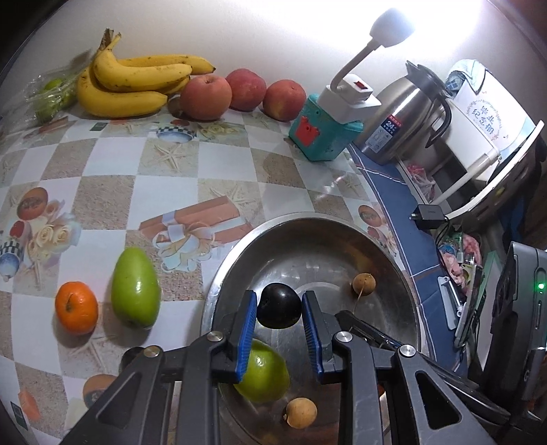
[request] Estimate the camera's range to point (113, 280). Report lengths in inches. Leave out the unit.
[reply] 4.1
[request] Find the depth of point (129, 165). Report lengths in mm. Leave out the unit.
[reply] 179
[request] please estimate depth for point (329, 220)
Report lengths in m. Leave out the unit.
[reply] 0.207
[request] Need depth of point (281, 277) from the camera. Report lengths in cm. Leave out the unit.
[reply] 18.8
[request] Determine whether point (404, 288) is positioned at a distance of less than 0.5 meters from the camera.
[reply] Yes
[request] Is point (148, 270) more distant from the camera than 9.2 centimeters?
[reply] Yes
